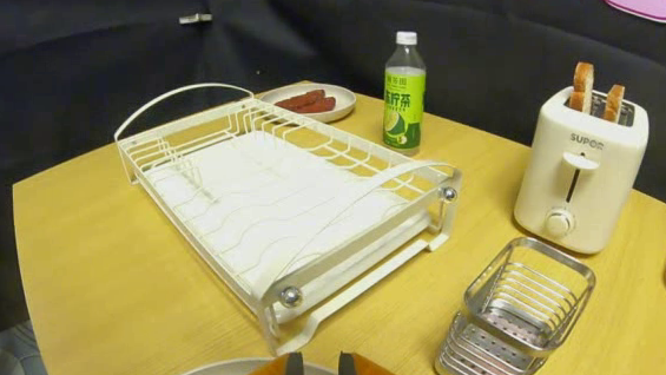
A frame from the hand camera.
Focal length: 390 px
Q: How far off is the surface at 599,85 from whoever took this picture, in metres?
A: 0.538 m
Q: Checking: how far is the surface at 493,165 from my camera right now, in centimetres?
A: 56.5 cm
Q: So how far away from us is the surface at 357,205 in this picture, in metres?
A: 0.459 m
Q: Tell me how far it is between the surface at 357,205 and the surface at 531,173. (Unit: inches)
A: 8.1 in
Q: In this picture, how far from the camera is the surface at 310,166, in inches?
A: 21.0 in
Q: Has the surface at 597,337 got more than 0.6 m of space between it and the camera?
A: no
